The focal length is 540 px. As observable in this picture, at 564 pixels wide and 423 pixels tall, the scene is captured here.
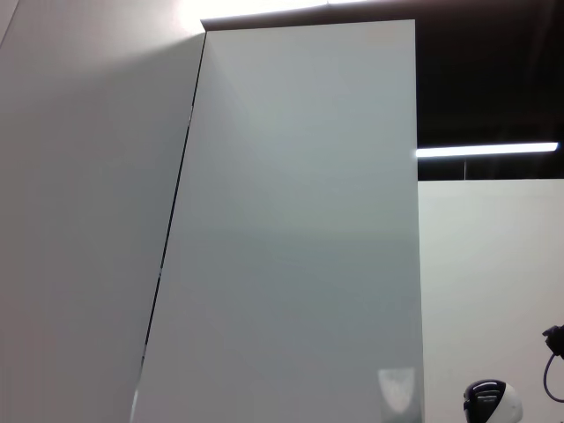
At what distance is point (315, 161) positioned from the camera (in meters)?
0.89

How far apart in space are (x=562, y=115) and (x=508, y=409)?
7.726ft

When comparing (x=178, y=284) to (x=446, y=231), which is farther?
(x=446, y=231)

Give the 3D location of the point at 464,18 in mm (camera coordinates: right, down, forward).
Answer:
(1015, -1052, 2910)

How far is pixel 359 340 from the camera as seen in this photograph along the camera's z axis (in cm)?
74.6

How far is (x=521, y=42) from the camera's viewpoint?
299.3 centimetres

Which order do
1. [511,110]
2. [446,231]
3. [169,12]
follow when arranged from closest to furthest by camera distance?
[169,12] → [446,231] → [511,110]

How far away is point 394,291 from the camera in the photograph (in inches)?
30.24

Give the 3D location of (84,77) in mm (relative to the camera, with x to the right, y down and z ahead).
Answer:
(-239, -170, 676)

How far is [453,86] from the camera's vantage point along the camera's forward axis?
3.39 meters

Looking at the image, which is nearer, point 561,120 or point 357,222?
point 357,222

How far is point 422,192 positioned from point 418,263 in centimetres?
258.8

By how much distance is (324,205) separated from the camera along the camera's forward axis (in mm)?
848

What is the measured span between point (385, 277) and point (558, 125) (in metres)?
3.30

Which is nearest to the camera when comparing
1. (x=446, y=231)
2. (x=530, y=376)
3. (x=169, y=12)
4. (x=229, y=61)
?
(x=169, y=12)

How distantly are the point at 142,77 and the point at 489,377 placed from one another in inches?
99.41

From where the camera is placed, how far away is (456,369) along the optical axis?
9.091ft

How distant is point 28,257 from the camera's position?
571mm

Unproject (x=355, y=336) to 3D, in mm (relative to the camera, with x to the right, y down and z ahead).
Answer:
(111, 171, 749)

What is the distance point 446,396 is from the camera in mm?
2722

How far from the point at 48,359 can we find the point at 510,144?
3.76 meters

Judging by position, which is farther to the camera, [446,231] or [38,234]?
[446,231]

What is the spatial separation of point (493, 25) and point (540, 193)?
3.288 feet
